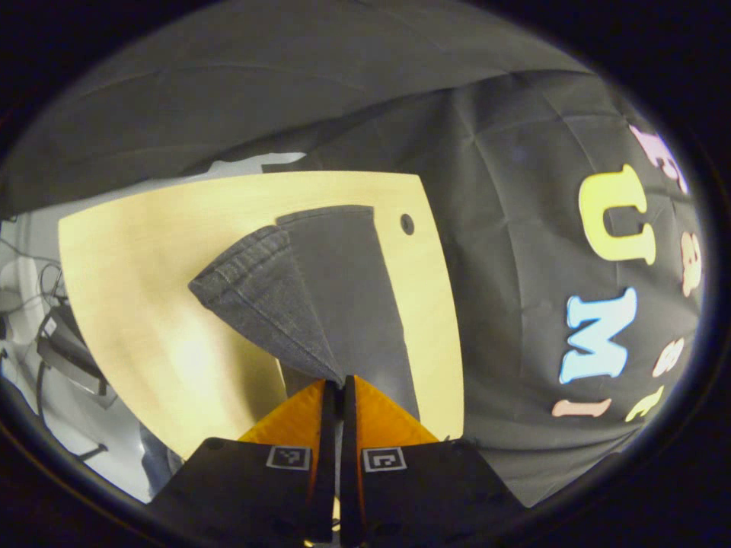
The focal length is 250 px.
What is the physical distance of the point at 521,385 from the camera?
2.923 feet

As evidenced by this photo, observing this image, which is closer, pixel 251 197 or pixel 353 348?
pixel 251 197

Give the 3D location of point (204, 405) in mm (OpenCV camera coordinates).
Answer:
(-236, 226, 255)

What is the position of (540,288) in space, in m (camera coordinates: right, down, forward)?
(0.716, 0.059, 0.806)

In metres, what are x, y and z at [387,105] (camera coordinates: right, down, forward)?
(0.153, -1.040, 1.024)

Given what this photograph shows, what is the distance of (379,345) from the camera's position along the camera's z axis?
0.557 meters

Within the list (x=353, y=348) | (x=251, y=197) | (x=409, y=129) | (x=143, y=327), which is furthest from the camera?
(x=409, y=129)

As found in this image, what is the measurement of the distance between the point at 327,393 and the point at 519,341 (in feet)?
3.587

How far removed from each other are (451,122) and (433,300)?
94.6 cm

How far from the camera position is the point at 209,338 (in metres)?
0.291

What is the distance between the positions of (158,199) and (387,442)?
418mm

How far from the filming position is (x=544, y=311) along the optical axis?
0.799 m

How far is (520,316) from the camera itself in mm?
880

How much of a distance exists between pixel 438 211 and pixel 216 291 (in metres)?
1.085

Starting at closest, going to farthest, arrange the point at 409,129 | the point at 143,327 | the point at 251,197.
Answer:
1. the point at 143,327
2. the point at 251,197
3. the point at 409,129

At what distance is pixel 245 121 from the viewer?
2.456ft

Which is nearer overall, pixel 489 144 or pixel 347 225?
pixel 347 225

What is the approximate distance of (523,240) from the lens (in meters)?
0.826

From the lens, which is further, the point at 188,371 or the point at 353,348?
the point at 353,348

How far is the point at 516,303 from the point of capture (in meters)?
0.887

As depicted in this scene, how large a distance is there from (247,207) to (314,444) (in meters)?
0.405

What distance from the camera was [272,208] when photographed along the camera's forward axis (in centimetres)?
40.2

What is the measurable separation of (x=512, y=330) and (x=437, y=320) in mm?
443
